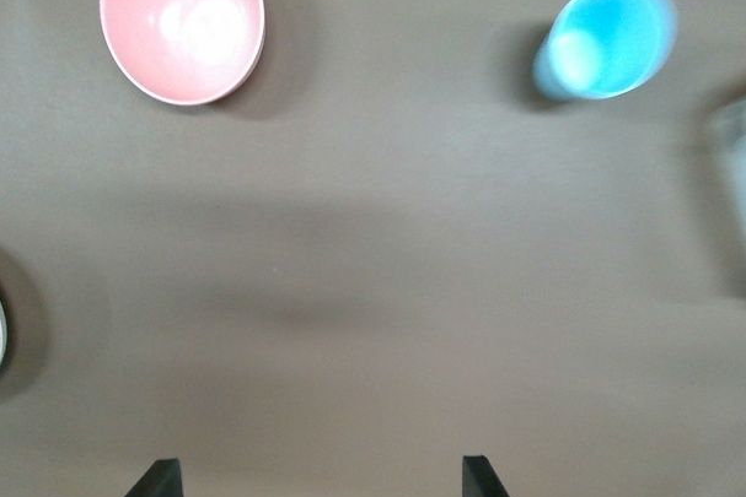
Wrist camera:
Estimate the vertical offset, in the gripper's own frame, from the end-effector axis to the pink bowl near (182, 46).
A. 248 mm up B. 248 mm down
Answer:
A
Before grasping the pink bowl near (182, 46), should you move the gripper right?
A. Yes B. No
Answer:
B
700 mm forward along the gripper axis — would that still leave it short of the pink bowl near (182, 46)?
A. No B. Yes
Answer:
A
